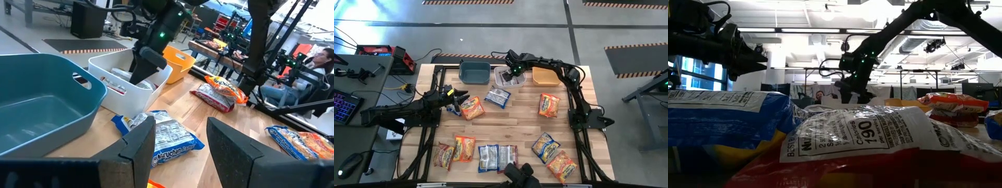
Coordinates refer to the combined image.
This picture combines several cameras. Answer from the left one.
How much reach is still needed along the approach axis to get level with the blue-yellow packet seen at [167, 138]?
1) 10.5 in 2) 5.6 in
2) 5.6 in
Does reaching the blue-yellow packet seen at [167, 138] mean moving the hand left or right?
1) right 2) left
2) left
